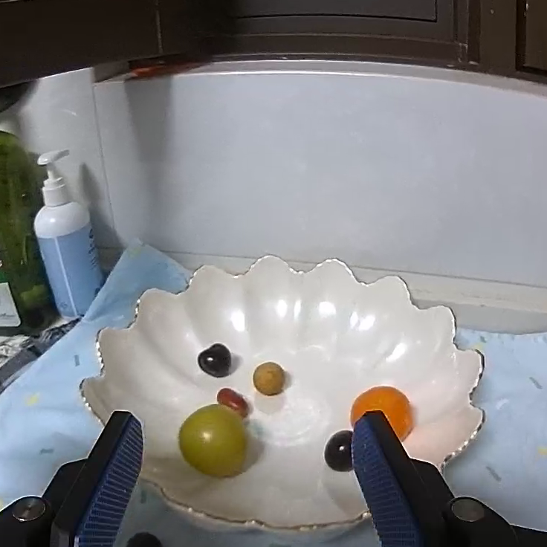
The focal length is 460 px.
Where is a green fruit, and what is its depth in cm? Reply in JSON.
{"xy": [213, 440], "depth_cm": 28.0}
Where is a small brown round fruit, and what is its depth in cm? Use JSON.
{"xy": [267, 376], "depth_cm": 35.8}
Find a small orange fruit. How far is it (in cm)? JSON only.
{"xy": [395, 403], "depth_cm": 29.9}
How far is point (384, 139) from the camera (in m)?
0.366
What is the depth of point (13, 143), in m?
0.401
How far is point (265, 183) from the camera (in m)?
0.418
